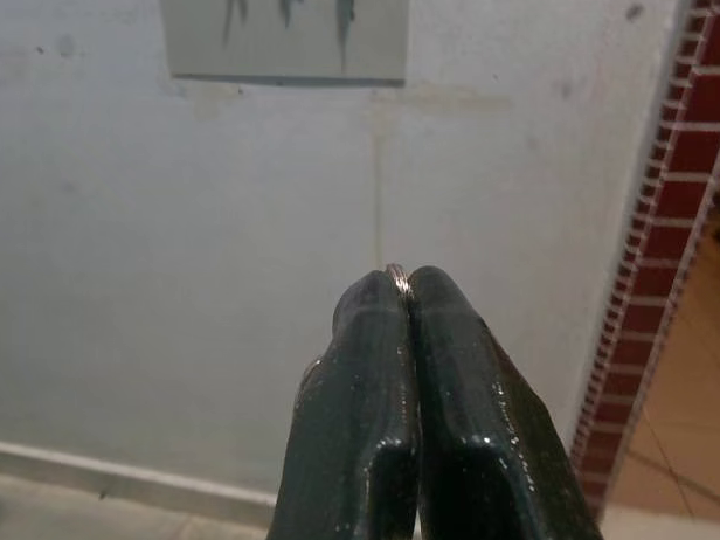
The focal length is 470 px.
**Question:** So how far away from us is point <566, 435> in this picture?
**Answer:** Point <566, 435> sits about 69.8 cm away.

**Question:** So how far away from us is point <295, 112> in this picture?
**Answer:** Point <295, 112> sits about 56.7 cm away.

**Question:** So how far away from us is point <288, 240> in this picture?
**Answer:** Point <288, 240> sits about 65.5 cm away.

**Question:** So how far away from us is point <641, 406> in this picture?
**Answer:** Point <641, 406> sits about 61.2 cm away.

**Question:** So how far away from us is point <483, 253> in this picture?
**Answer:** Point <483, 253> sits about 59.6 cm away.

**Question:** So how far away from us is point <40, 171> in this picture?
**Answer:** Point <40, 171> sits about 69.8 cm away.

